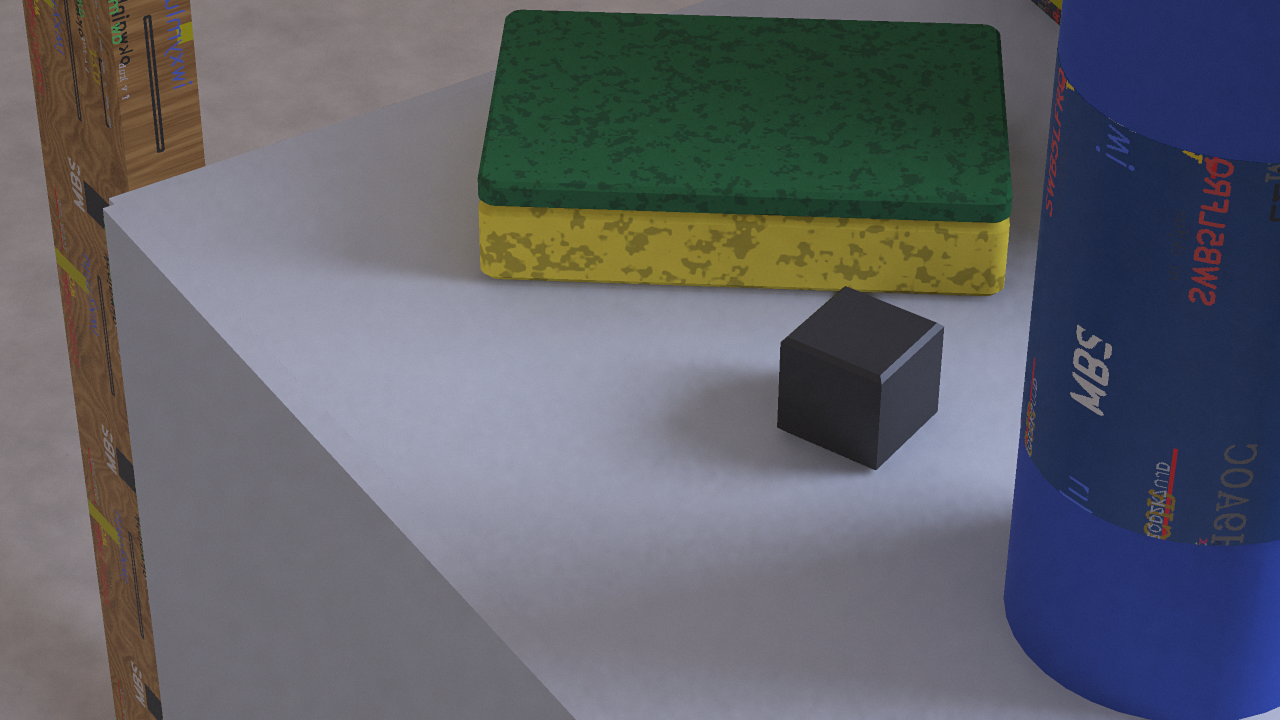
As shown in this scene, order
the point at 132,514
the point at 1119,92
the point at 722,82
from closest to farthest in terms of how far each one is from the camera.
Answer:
the point at 1119,92
the point at 722,82
the point at 132,514

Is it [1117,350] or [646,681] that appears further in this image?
[646,681]

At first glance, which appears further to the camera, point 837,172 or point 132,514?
point 132,514

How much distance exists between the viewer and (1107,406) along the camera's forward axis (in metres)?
0.505

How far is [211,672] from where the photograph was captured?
2.311 ft

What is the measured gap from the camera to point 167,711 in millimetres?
744

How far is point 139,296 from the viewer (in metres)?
0.660

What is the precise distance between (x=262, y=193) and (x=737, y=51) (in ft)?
0.348

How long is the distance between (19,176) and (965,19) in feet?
7.466

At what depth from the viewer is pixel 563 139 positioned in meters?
0.639

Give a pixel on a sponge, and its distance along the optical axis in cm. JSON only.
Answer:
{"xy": [747, 153], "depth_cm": 63.5}

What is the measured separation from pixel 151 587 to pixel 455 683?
0.538 ft

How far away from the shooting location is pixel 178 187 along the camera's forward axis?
66.9 centimetres

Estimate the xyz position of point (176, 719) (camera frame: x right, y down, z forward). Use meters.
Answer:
(-0.110, 0.085, 0.740)

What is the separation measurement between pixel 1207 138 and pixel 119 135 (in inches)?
57.70

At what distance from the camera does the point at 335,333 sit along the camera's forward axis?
0.626 m

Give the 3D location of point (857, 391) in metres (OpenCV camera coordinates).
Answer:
(0.041, 0.006, 0.583)

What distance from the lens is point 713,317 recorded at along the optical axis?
63.1 centimetres
